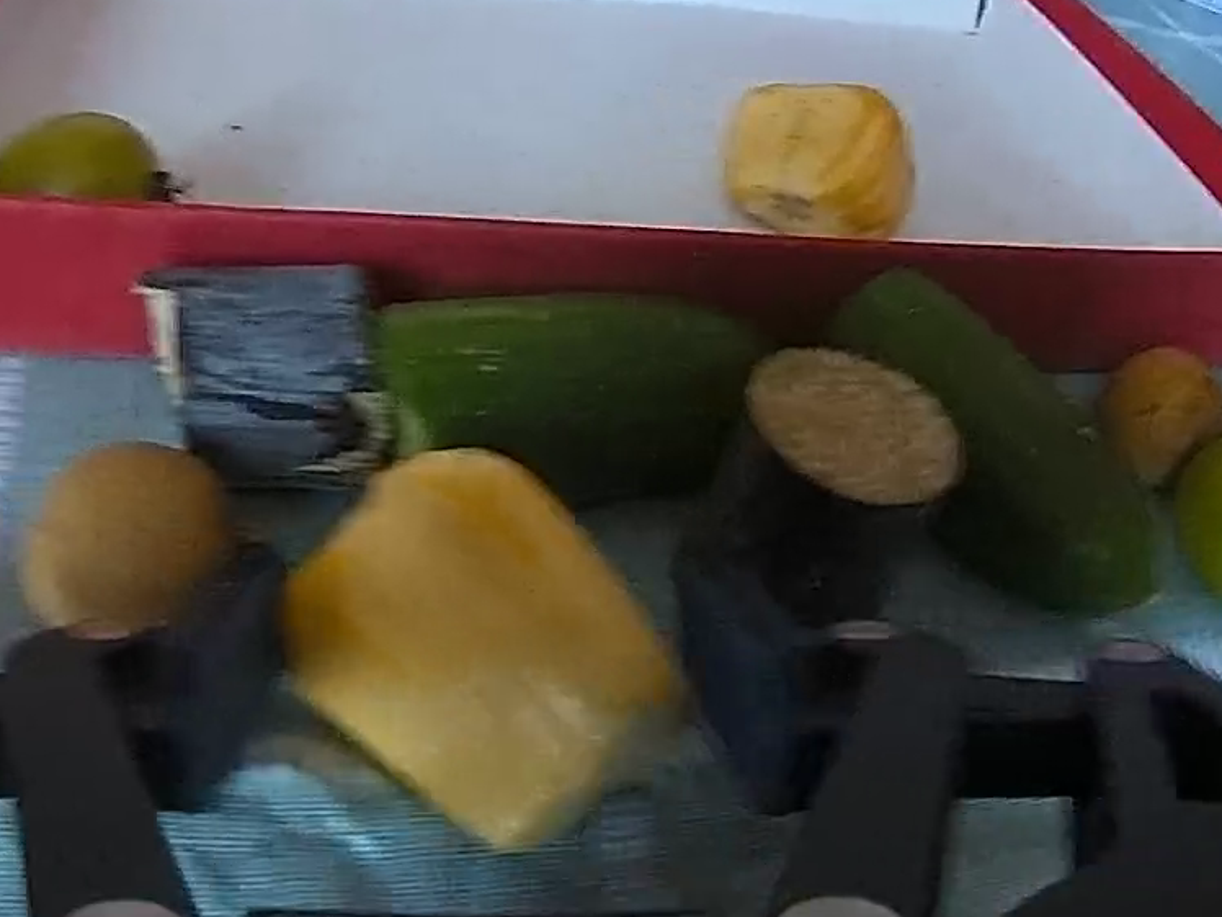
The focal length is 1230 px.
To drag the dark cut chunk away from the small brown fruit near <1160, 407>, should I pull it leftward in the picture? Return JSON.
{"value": "yes"}
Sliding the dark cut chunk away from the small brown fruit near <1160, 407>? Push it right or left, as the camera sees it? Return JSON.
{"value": "left"}
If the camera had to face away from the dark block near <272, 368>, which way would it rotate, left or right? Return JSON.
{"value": "right"}
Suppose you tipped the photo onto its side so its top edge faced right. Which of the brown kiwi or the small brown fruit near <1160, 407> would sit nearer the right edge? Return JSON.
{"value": "the small brown fruit"}
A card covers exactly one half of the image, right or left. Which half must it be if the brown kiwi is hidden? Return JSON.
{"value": "left"}
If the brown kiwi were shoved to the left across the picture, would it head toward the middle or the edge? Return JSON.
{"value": "the edge"}
